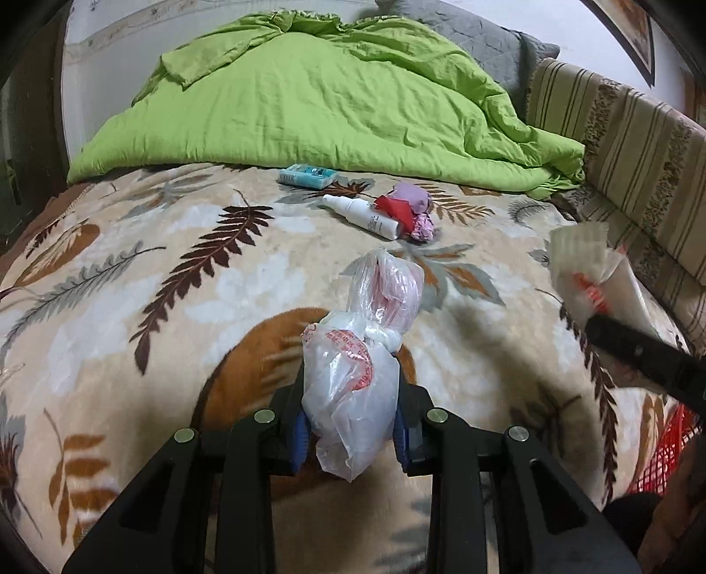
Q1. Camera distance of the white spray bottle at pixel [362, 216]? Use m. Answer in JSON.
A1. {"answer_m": 0.281}

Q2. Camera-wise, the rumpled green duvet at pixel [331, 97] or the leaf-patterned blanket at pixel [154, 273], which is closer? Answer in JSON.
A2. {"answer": "leaf-patterned blanket"}

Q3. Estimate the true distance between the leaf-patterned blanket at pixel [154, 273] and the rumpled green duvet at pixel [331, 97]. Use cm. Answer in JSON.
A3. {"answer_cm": 47.1}

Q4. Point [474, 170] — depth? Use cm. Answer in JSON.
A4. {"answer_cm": 46.6}

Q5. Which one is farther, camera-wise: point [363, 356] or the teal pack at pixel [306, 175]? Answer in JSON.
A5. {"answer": "teal pack at pixel [306, 175]"}

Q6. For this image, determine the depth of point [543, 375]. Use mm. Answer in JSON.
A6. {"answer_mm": 164}

